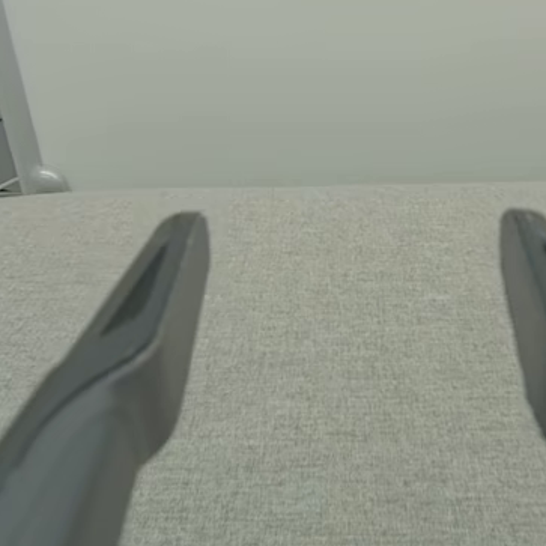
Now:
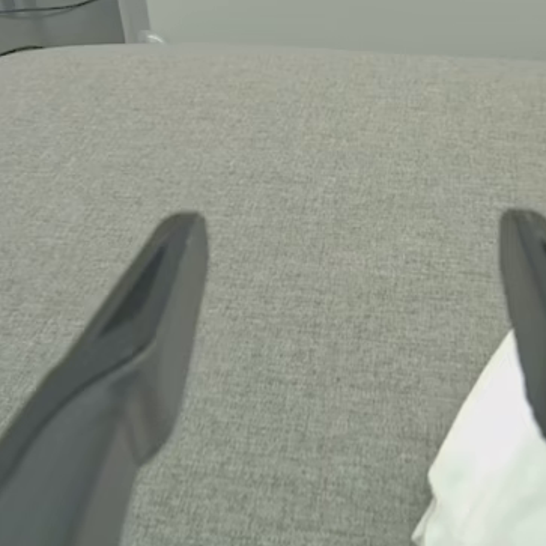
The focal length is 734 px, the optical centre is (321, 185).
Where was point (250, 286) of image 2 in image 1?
hidden
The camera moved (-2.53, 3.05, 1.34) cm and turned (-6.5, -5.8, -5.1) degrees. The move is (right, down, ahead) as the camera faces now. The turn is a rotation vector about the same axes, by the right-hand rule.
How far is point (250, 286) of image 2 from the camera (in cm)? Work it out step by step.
Match in image 1: hidden, so can't triangulate
Estimated depth ≈ 25.8 cm
